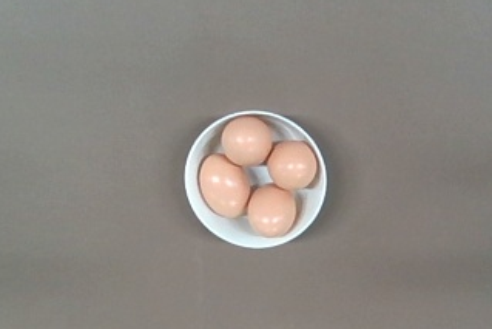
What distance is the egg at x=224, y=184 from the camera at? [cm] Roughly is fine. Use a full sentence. In camera coordinates, the egg at x=224, y=184 has a depth of 51 cm.
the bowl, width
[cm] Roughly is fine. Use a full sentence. The bowl is approximately 12 cm in width.
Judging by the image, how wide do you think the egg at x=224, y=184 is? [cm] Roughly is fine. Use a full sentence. Edge to edge, the egg at x=224, y=184 spans 4 cm.
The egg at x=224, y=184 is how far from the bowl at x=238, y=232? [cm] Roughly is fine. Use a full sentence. The direct distance between the bowl at x=238, y=232 and the egg at x=224, y=184 works out to 5 cm.
